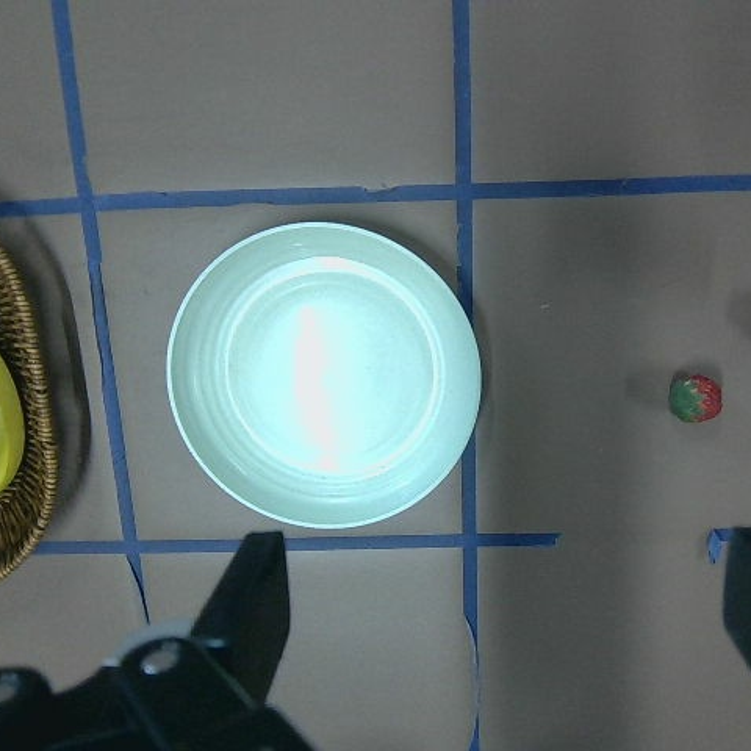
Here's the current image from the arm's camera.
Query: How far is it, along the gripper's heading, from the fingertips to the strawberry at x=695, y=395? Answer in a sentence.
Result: The forward distance from the fingertips along the tool axis to the strawberry at x=695, y=395 is 11.7 in.
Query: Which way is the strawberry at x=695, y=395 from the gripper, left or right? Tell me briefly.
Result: The strawberry at x=695, y=395 is positioned to the gripper's right.
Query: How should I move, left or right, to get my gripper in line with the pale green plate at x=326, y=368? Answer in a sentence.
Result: The lateral correction needed for the pale green plate is to the left.
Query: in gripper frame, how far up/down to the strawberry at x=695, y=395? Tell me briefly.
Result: Move the gripper 1.4 in down.
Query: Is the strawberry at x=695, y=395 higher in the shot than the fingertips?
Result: Yes.
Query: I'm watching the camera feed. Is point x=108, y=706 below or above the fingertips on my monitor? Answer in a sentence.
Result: Point x=108, y=706 appears below the fingertips in the photo.
